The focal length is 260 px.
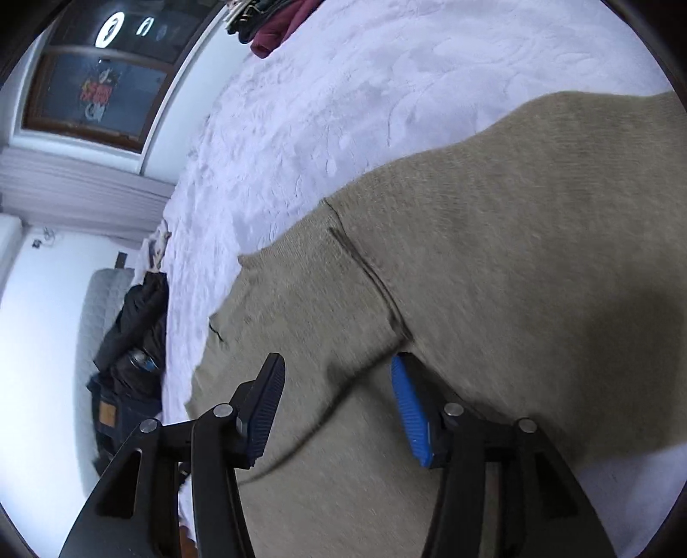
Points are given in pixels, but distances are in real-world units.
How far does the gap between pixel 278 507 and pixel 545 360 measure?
0.228 metres

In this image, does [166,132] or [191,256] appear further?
[166,132]

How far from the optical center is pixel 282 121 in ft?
0.808

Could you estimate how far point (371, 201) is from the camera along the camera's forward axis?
5.54 inches

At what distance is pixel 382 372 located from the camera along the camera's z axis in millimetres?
125

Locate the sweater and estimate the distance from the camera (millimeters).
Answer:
[515, 258], 83 millimeters

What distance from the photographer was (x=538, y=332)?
7.4 centimetres

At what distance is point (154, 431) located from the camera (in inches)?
2.43

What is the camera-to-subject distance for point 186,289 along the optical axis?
0.476 m

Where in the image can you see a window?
[95, 95]

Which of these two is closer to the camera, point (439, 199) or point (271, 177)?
point (439, 199)

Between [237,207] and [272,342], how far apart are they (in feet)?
0.600

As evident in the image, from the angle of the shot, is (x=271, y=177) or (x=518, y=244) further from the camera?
(x=271, y=177)

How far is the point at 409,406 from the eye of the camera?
0.085 meters

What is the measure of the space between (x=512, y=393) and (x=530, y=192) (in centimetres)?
7.7

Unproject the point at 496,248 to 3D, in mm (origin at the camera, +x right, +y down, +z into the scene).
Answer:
(63, -18, 89)

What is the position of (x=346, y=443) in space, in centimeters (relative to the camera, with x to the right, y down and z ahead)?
(0.5, 8.5, 13.3)

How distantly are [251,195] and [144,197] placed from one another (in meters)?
1.824

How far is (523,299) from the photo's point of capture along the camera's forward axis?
8.0 cm
